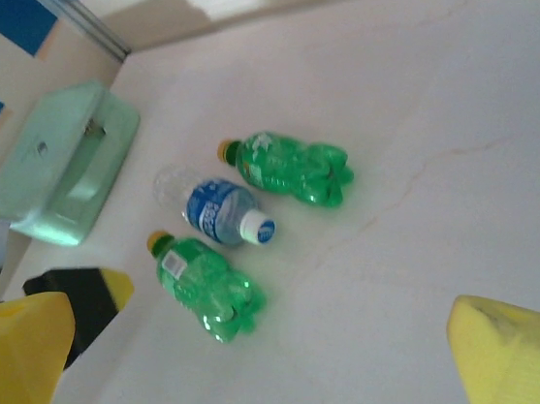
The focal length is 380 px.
Input: Would the yellow cap at pixel 156,239 survive a crop that discards the right half of the image?
Options: yes | no
Output: yes
Input: Left or right: which direction should I push the yellow cap at pixel 156,239 to widen its gap from the photo's centre line?
Options: right | left
Output: left
